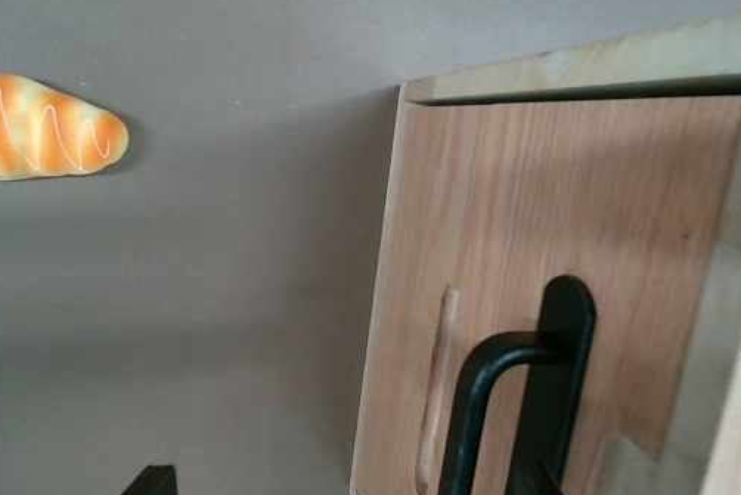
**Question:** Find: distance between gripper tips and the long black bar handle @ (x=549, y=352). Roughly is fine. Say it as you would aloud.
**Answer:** seven centimetres

